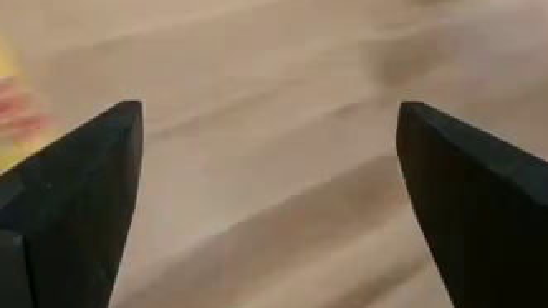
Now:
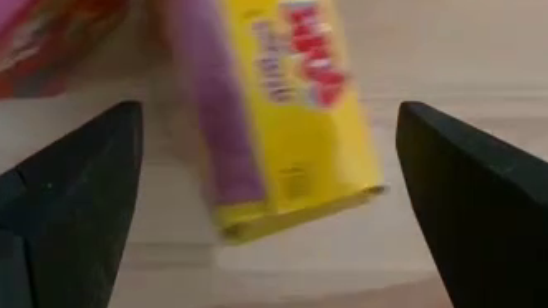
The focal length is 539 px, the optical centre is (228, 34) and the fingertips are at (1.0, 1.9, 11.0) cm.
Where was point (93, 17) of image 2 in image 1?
out of view
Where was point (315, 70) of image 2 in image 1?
[10, 122]
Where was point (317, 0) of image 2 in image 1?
[3, 79]
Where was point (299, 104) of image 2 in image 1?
[4, 148]
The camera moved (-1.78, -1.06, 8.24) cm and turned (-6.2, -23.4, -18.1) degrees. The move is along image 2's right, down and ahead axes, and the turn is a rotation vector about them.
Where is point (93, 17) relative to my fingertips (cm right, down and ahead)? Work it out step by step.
Same point in image 1: out of view, so can't triangulate
Depth by eye: about 18.7 cm
Right of the camera = (x - centre x) * depth / focal length = (93 - 228) * 18.7 / 539 = -4.7 cm
Down from the camera = (y - centre y) * depth / focal length = (17 - 34) * 18.7 / 539 = -0.6 cm
From the fingertips = (right, down, depth) - fingertips = (-4.7, -0.6, 18.7) - (1.0, 1.9, 11.0) = (-5.7, -2.5, 7.7) cm
Would closing now pinch that exact spot? no
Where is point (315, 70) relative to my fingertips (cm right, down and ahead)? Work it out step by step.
Same point in image 1: (10, 122)
Lens distortion: small
With the camera's turn undone = (10, 122) rotated by (6.2, 23.4, 18.1) degrees = (232, 26)
Parallax in x = 232 - 315 = -83 px
Pixels from centre = 232 - 228 = 4 px
Depth = (focal length * move right - pixels from centre * move ahead) / parallax = (539 * (-1.78) - 4 * 8.24) / (-83) = (-959.42 - 32.96) / (-83) = -992.38 / (-83) = 12.0 cm
Right of the camera = (x - centre x) * depth / focal length = (315 - 228) * 12.0 / 539 = 1.9 cm
Down from the camera = (y - centre y) * depth / focal length = (70 - 34) * 12.0 / 539 = 0.8 cm
From the fingertips = (right, down, depth) - fingertips = (1.9, 0.8, 12.0) - (1.0, 1.9, 11.0) = (0.9, -1.1, 1.0) cm
Would closing now pinch that exact spot? maybe
